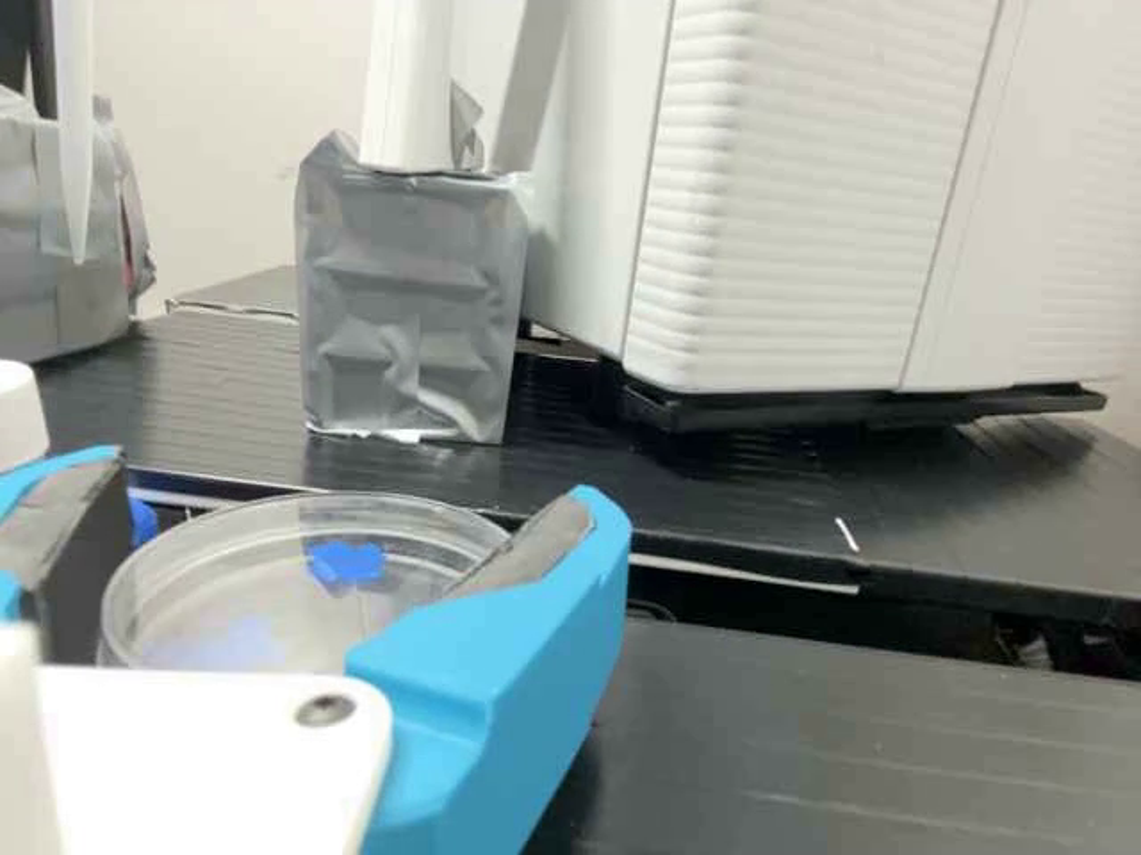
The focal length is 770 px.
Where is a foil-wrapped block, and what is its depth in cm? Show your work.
Position in the image: (410, 294)
Opposite edges: (391, 439), (416, 173)
Apparent span = sqrt((416 - 391)^2 + (439 - 173)^2) = 267 px
Actual span ≈ 11.5 cm
Distance from the camera = focal length * actual span / apparent span = 770 * 11.5 / 267 = 33.2 cm
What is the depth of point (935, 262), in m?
0.344
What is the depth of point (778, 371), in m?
0.328
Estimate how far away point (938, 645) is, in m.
0.275
